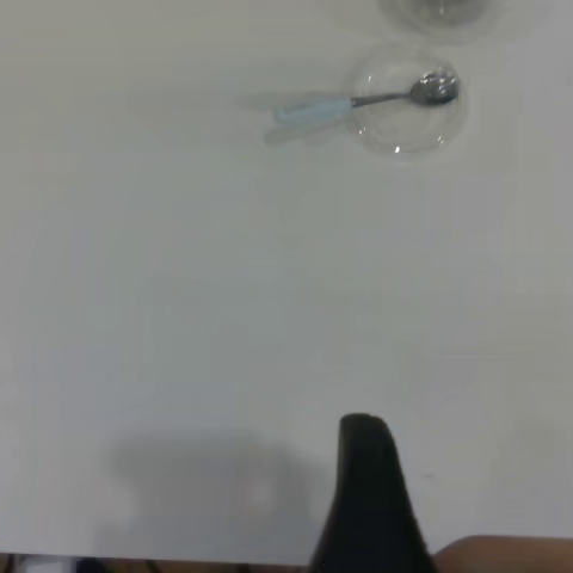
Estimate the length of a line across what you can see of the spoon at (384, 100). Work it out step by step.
Physical size ≈ 13.3 cm
Edge pixels: (283, 124), (460, 83)
Size in pixels = sqrt((460 - 283)^2 + (124 - 83)^2) = 182 px
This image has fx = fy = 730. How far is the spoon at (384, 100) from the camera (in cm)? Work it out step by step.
Depth = focal length * physical size / size in pixels = 730 * 13.3 / 182 = 53.3 cm
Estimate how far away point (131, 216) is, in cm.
52.6
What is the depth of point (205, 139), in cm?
53.9
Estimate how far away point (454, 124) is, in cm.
53.8
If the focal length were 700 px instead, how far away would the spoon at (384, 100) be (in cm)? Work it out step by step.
Depth = focal length * physical size / size in pixels = 700 * 13.3 / 182 = 51.2 cm
